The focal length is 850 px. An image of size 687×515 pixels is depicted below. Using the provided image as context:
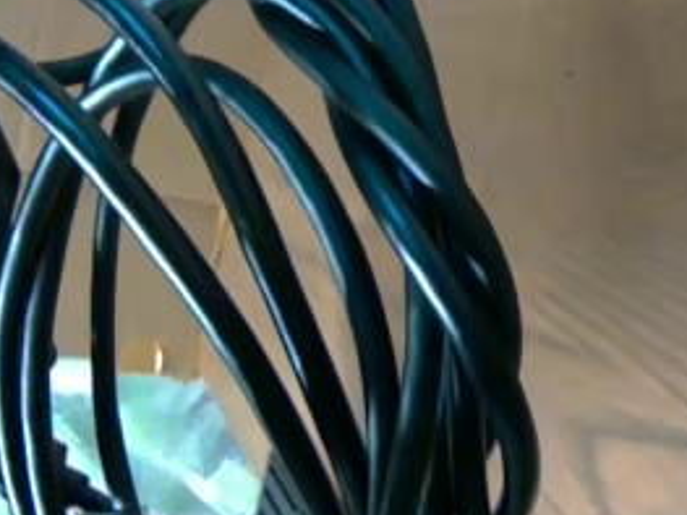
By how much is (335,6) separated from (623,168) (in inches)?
11.82

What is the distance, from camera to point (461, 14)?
56.9 cm

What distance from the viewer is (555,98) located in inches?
17.73

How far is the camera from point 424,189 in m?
0.113

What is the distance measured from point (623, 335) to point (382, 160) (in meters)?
0.288

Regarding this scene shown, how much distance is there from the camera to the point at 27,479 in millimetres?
168

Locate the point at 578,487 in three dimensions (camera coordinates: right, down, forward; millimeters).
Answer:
(111, 109, 388)

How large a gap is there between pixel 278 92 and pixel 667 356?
2.198 ft

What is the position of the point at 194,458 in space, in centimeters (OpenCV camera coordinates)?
(-17.7, 25.1, 112.0)

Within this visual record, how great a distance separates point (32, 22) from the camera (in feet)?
3.032

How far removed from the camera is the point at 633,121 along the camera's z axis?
1.270 ft

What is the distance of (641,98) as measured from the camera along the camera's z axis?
383 mm

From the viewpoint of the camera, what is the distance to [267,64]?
99.2 cm

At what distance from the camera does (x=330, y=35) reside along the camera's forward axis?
0.121 m

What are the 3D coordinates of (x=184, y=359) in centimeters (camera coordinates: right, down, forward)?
(-18.3, 12.3, 108.8)

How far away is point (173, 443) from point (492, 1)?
75.8 cm
